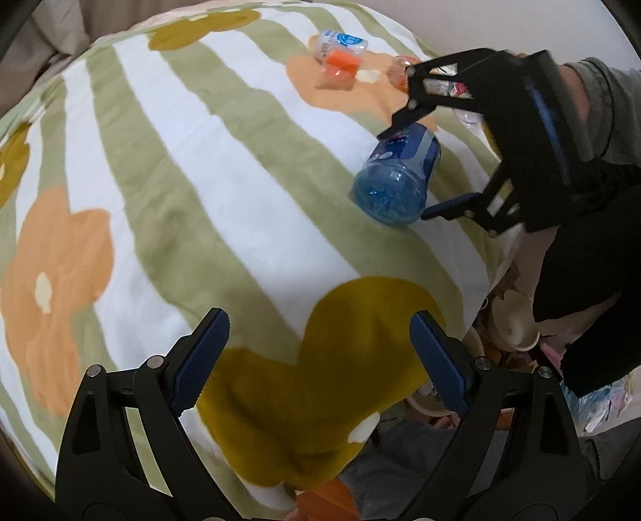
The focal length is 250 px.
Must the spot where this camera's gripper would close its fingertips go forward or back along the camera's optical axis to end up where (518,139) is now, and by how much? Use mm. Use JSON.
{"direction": "back", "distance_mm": 20}

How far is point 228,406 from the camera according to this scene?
0.440ft

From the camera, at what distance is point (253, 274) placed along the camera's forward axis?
0.171 m

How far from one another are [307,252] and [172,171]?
13.9 cm

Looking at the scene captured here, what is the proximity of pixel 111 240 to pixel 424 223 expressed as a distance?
28.9cm

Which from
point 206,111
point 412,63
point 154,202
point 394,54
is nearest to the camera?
point 154,202

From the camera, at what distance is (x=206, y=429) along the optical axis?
0.130 m

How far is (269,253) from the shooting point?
180 millimetres

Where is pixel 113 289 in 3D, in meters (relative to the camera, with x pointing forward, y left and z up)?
(0.141, 0.167, -0.030)

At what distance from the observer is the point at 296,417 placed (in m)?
0.148

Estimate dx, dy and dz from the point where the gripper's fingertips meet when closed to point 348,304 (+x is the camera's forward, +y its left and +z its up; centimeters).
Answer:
(5.5, -1.8, -0.5)

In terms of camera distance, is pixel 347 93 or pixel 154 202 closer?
pixel 154 202

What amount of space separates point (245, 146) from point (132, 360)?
0.206 metres

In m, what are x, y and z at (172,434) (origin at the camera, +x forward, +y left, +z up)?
(0.041, 0.039, -0.047)

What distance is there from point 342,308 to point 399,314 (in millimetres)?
50

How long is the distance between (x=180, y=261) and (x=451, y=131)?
0.368 m

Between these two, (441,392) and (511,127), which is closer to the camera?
(441,392)

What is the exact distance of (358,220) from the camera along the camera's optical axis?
0.698 ft

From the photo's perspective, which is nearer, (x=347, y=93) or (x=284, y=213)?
(x=284, y=213)

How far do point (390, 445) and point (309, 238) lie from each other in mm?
496

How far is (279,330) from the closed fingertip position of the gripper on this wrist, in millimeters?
51

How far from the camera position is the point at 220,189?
0.609 feet

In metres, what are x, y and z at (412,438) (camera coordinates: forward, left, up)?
(0.391, -0.185, -0.395)

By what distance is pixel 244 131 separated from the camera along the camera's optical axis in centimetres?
21.5

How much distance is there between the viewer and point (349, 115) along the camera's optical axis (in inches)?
10.20

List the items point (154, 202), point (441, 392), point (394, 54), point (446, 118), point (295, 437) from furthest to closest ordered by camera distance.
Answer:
point (394, 54) > point (446, 118) > point (154, 202) > point (295, 437) > point (441, 392)

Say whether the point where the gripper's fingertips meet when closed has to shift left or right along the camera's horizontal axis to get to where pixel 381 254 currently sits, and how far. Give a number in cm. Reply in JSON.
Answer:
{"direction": "right", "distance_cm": 4.9}
